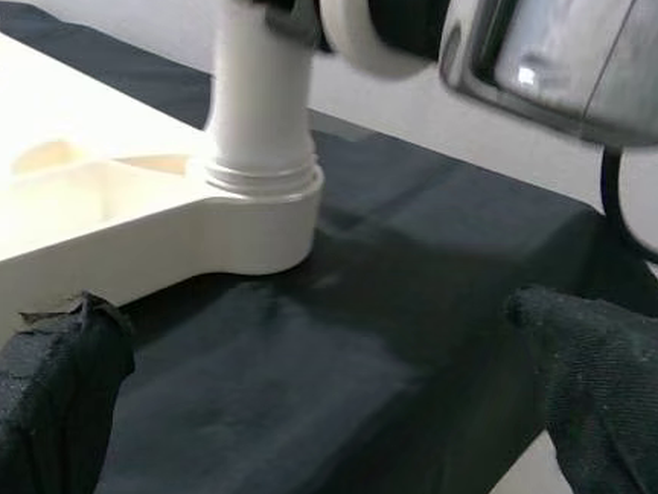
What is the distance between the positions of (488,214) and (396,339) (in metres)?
0.14

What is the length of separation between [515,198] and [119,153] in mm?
227

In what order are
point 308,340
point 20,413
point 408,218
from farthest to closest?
point 408,218, point 308,340, point 20,413

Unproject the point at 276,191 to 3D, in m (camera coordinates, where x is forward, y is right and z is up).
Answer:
(0.264, -0.023, 0.023)

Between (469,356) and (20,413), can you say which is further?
(469,356)

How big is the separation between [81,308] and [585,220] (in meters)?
0.33

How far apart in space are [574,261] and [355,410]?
0.615ft

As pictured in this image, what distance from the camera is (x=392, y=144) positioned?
43.0cm

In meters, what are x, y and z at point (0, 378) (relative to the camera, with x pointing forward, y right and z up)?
(0.070, -0.039, -0.016)

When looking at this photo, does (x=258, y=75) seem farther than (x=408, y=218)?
No

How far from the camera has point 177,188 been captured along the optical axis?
27.0 cm

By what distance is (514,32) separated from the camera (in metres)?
0.14

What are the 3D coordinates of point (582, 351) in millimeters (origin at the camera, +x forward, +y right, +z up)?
(87, 34, -14)

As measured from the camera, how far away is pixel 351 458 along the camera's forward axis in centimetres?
19.5

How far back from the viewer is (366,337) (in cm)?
24.1

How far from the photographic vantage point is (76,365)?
78mm

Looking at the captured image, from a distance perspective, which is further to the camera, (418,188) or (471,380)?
(418,188)

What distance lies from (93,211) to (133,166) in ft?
0.10

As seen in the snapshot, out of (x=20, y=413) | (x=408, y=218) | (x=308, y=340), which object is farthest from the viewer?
(x=408, y=218)

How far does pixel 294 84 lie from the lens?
0.25 metres

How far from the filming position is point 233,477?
0.18m

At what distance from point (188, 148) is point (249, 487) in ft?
0.57

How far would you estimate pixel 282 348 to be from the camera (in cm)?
23.0
